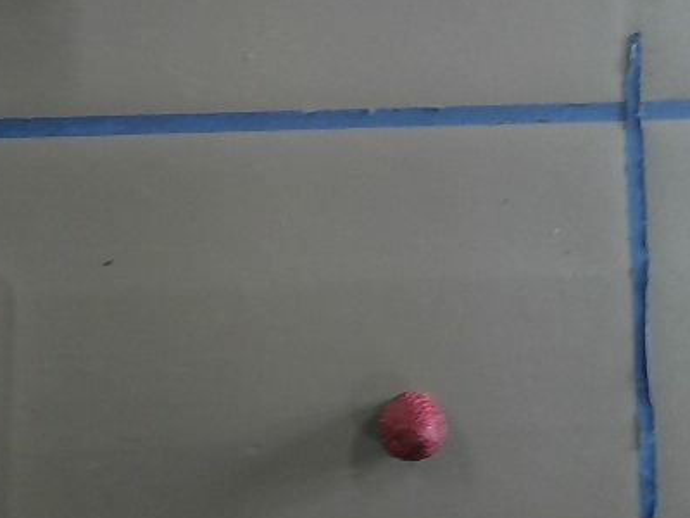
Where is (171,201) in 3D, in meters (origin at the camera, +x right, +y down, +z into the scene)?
(-0.084, -0.028, 0.385)

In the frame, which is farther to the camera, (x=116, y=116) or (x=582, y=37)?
(x=582, y=37)

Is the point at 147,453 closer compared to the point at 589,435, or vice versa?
the point at 147,453

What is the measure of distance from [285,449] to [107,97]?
19.2cm

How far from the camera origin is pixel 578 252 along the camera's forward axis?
41.1 centimetres

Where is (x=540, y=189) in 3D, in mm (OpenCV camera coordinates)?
(97, -35, 408)

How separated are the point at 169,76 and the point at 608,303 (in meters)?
0.244

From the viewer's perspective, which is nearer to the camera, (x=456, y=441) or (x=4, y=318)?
(x=4, y=318)

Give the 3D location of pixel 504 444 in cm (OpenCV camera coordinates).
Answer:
(7.8, 9.1, 40.6)

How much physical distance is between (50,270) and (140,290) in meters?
0.044

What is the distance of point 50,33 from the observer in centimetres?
37.7

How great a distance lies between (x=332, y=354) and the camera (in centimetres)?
39.5

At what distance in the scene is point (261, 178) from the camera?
39.0 centimetres

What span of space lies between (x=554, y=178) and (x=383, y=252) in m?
0.094

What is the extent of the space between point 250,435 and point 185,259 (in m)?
0.091

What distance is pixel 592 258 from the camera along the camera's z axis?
1.350 ft

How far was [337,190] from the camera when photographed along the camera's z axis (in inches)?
15.55

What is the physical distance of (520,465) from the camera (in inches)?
16.04

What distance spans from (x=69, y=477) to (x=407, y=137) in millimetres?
232

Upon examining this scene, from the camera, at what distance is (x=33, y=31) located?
14.80 inches

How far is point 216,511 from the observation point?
15.32 inches
